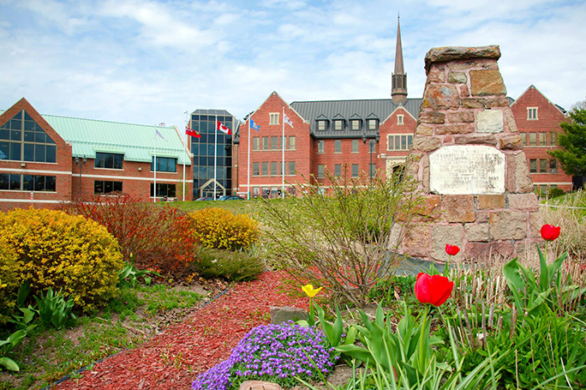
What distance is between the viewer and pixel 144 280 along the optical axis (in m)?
7.13

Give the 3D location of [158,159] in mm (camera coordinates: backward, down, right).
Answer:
(-43359, -3615, -13838)

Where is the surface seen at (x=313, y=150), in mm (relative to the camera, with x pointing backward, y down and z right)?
(-48270, -5163, 2449)

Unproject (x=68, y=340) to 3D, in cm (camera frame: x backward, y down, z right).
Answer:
(-456, 159, -244)

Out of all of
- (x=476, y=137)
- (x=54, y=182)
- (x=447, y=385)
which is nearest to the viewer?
(x=447, y=385)

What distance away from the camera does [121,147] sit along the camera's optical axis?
42.2 metres

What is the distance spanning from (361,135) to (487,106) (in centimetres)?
4092

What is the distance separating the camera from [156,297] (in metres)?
6.40

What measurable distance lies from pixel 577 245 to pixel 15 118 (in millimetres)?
41672

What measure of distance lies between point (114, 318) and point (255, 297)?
2197 mm

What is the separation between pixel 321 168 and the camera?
47260 mm

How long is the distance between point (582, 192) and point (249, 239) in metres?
11.4

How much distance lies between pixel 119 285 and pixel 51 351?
7.13 ft

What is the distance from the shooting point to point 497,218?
6.54m

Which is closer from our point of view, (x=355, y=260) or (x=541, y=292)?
(x=541, y=292)

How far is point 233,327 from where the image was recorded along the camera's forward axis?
531cm

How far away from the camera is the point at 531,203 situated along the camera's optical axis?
6.59m

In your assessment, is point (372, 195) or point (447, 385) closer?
point (447, 385)

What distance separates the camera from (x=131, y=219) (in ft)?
25.8

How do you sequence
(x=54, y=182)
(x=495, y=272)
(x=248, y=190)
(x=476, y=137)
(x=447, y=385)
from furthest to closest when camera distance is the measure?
(x=248, y=190) > (x=54, y=182) > (x=476, y=137) > (x=495, y=272) > (x=447, y=385)

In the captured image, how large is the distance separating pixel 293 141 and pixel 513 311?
4324 centimetres

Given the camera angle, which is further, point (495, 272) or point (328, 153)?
point (328, 153)

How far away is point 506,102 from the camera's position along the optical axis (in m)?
6.78
